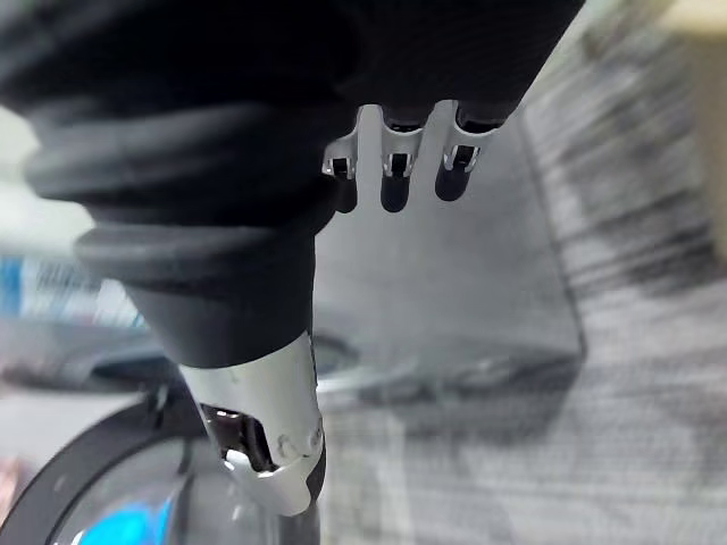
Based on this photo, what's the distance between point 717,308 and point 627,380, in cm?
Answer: ~14.6cm
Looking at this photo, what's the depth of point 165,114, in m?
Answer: About 0.039m.
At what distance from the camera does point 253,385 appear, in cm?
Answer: Around 6.6cm.
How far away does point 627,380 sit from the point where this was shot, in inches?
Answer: About 19.6in.
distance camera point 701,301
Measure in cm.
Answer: It's about 44.8cm away.
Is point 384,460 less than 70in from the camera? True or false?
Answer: true
